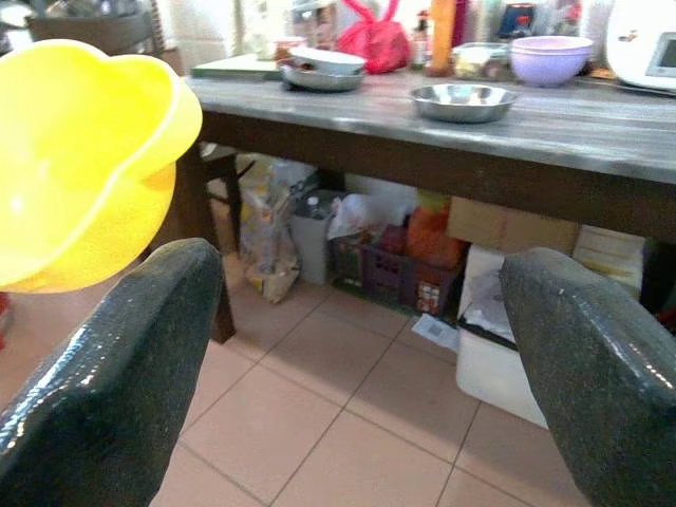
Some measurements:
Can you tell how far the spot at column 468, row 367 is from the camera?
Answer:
105.0 cm
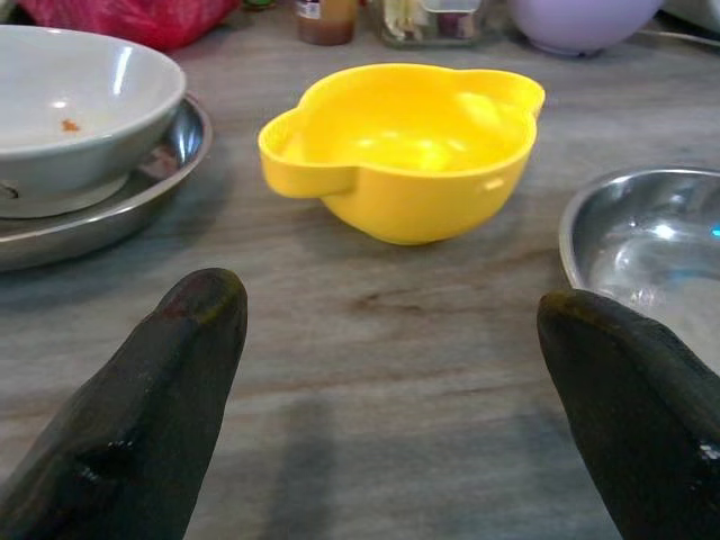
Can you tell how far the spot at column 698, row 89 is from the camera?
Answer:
37.0 cm
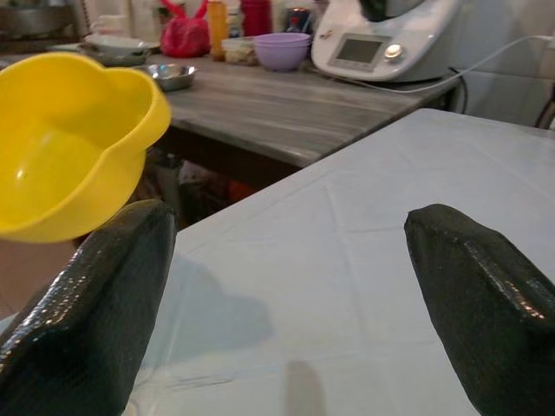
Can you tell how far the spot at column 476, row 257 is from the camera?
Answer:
6.9 cm
